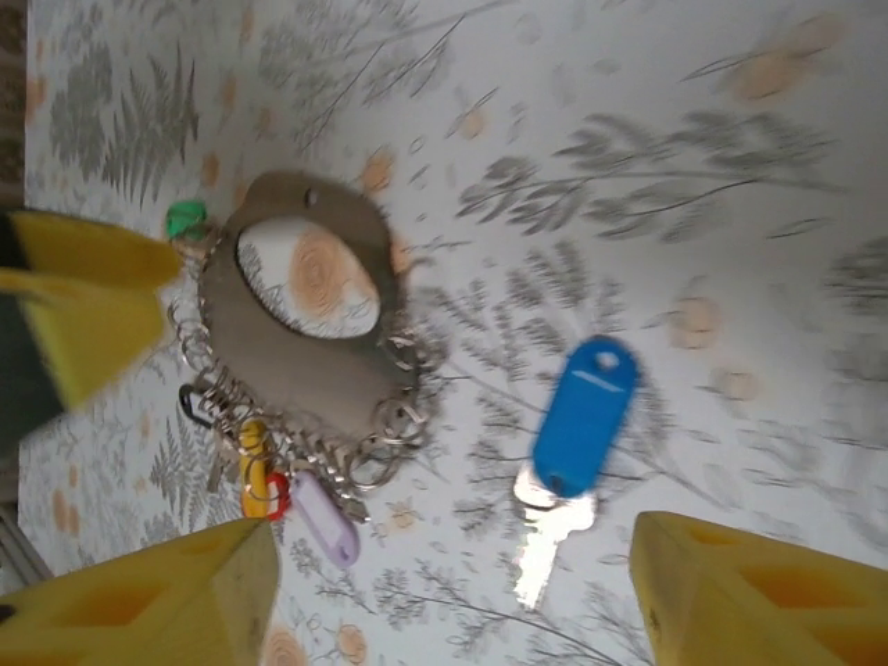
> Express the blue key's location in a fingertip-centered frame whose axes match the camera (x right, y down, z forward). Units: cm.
[3.8, -1.0, 6.3]
